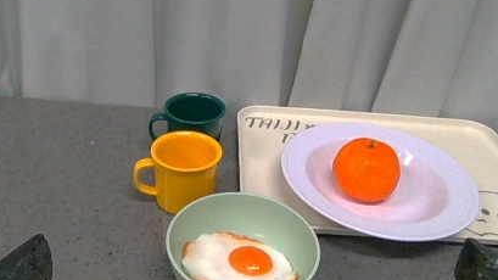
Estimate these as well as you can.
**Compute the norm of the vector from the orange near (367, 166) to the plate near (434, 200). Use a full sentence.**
The plate near (434, 200) lies at a distance from the orange near (367, 166) of about 10.6 cm.

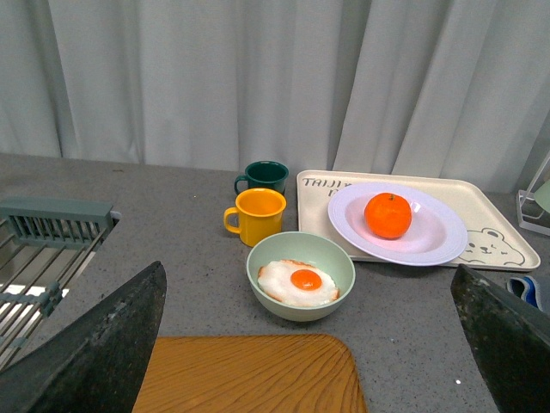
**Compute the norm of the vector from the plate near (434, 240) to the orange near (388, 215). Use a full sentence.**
The orange near (388, 215) lies at a distance from the plate near (434, 240) of about 9.8 cm.

